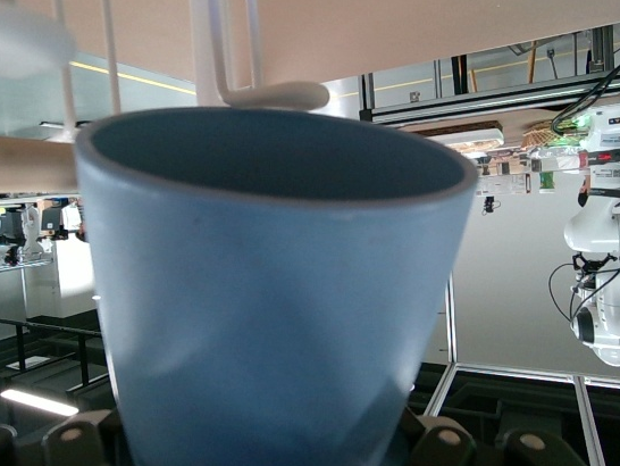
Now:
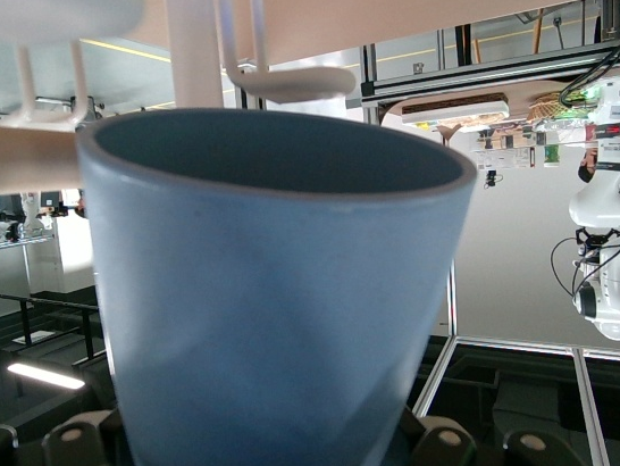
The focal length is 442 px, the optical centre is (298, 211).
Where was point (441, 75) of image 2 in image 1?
[437, 103]
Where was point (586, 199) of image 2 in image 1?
[580, 224]
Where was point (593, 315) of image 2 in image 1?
[591, 340]
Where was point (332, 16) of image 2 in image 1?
[330, 47]
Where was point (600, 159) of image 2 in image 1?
[593, 185]
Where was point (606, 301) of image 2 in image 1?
[604, 326]
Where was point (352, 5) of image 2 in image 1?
[350, 36]
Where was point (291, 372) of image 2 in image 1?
moved
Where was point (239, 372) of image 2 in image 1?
moved
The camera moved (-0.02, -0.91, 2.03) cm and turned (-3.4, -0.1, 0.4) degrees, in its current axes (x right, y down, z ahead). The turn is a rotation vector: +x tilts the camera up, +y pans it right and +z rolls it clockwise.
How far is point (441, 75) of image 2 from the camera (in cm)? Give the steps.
In image 1: (437, 103)
Lens distortion: small
With the camera's turn undone = (437, 103) rotated by (3.4, 0.1, -0.4) degrees = (439, 74)
Shift in x = 439 - 441 = -2 px, too small to triangulate
Estimated depth ~ 118.8 cm
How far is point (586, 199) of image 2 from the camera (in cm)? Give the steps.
In image 1: (580, 224)
Lens distortion: small
With the camera's turn undone = (580, 224) rotated by (3.4, 0.1, -0.4) degrees = (581, 196)
Shift in x = 581 - 586 = -5 px, too small to triangulate
Estimated depth ~ 115.8 cm
